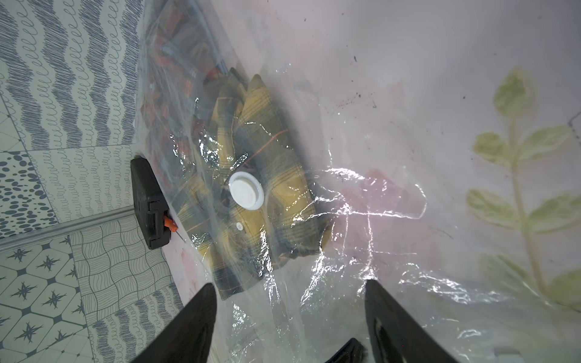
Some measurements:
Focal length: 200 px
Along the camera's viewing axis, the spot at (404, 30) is 15.7 centimetres out.
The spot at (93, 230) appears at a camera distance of 78.9 centimetres.
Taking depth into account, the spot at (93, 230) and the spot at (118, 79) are 63.4 centimetres apart.
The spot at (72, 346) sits 61.3 centimetres from the camera.
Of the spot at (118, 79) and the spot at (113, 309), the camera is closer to the spot at (118, 79).
